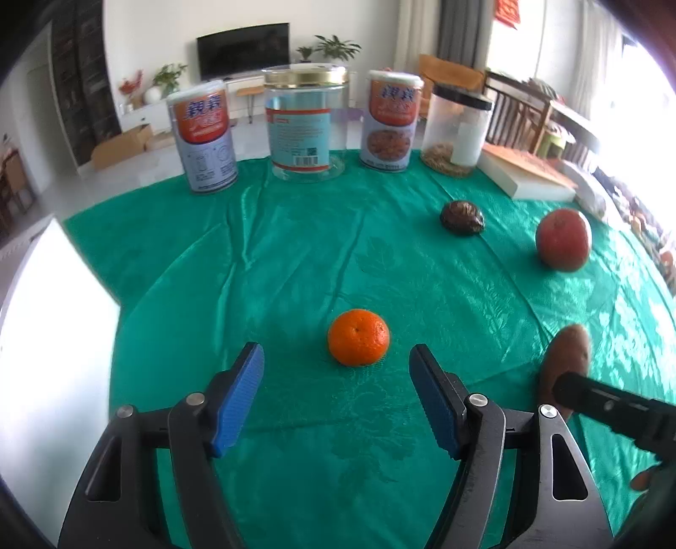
- Would the dark brown fruit at [461, 216] have to move leftward in the picture to reach its centre?
= yes
- Which way, left or right, should the dark brown fruit at [461, 216] be pushed, as seen from the camera, to bring it to the middle of the picture?
= left
- If this photo were rotated 180 degrees, which would then sit nearer the top edge, the dark brown fruit at [461, 216] or the small orange mandarin at [358, 336]?
= the small orange mandarin
